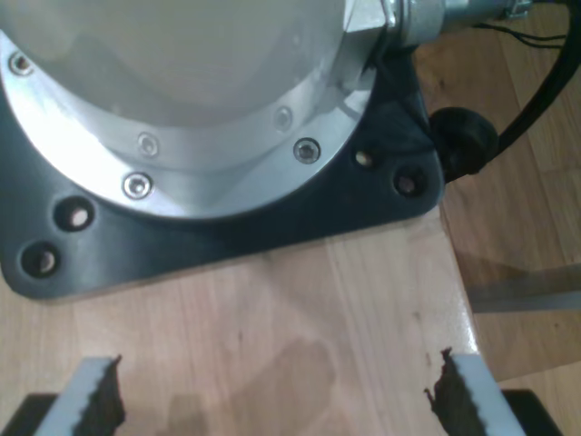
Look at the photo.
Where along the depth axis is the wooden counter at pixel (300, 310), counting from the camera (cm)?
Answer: ~18.5 centimeters
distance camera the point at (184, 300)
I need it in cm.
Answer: ~18.3 centimeters
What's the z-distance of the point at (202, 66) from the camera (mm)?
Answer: ~84 millimeters
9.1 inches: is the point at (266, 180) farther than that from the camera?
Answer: No
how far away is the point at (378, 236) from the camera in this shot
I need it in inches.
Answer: ~7.5 inches
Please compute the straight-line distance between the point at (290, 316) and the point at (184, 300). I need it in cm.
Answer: ~3.5 centimeters
